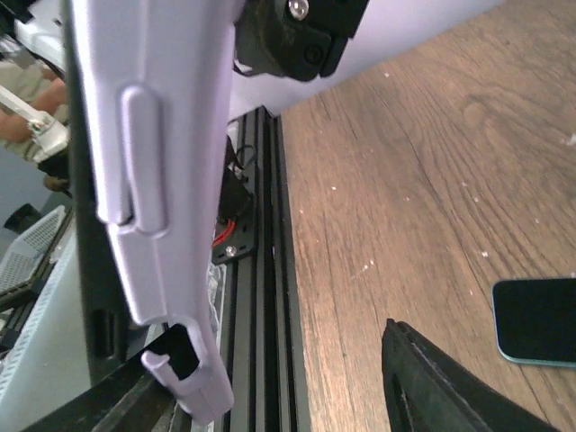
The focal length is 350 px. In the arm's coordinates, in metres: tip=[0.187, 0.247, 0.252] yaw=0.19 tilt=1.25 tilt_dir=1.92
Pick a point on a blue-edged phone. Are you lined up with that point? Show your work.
Blue-edged phone: pixel (535, 310)
Spot straight below the gripper: below the picture
Offset right in the picture ~ 0.109 m
Offset up in the picture ~ 0.102 m
Picture right, in the arm's axes = (cos(yaw), sin(yaw)) = (cos(0.19), sin(0.19)) = (0.982, 0.189)
Picture up, in the arm's axes = (-sin(yaw), cos(yaw)) = (-0.189, 0.982)
Move = offset right * picture right + offset up * picture up = 0.109 * (0.982, 0.189) + 0.102 * (-0.189, 0.982) = (0.088, 0.121) m
Target = tip + move = (0.187, 0.247) + (0.088, 0.121) = (0.275, 0.368) m
Distance to move = sqrt(0.088**2 + 0.121**2) = 0.150 m
Lined up (within 0.02 m)? 0.150 >= 0.02, so no
